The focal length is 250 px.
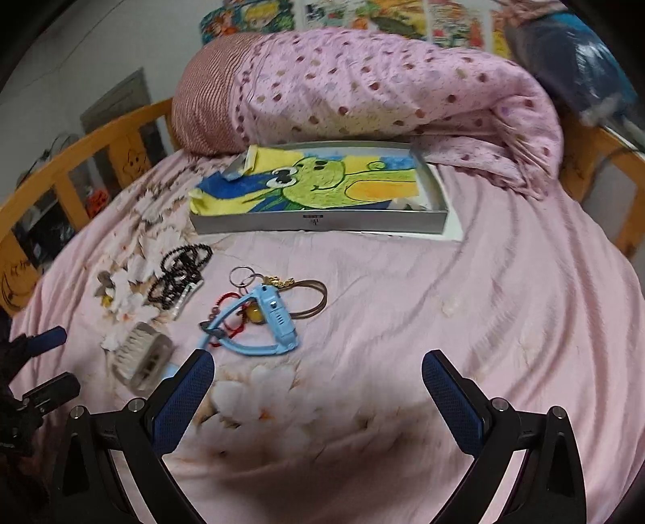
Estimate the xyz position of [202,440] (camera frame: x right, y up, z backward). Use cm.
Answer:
(-8.7, -12.1, -14.4)

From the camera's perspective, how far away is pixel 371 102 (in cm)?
33.8

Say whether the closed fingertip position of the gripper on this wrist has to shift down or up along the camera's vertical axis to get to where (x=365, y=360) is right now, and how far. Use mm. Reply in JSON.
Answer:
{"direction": "down", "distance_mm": 26}

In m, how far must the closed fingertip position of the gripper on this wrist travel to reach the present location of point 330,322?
0.084

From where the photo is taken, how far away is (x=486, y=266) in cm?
22.7

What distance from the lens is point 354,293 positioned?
0.758ft

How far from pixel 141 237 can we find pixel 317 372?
337 millimetres

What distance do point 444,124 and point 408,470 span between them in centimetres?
55.0

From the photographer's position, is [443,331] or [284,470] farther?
[443,331]

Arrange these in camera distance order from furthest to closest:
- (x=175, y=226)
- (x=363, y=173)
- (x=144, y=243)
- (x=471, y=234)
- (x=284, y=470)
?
(x=363, y=173) → (x=175, y=226) → (x=144, y=243) → (x=471, y=234) → (x=284, y=470)

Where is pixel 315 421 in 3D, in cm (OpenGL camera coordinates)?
(-0.2, -10.0, -15.6)

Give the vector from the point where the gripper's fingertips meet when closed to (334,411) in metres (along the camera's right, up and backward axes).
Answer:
(0.011, -0.057, -0.030)

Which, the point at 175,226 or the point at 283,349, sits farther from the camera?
the point at 175,226

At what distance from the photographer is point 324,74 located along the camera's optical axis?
0.347 m

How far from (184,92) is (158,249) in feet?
1.571

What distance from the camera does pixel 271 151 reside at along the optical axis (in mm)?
455

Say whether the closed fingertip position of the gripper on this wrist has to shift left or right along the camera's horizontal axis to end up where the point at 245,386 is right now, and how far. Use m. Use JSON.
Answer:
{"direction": "left", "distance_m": 0.058}

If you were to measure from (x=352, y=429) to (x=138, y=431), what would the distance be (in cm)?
14.0

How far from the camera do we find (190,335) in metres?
0.214

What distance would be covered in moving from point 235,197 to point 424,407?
0.398 meters

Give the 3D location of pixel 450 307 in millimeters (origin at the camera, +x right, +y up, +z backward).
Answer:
(121, -25, -203)

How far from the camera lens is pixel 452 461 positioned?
11.7 centimetres

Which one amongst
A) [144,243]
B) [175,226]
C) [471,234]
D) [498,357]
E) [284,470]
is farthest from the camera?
[175,226]

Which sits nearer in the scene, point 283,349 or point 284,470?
point 284,470

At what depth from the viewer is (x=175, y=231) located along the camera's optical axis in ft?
1.121

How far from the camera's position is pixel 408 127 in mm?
373

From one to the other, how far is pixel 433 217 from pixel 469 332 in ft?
0.471
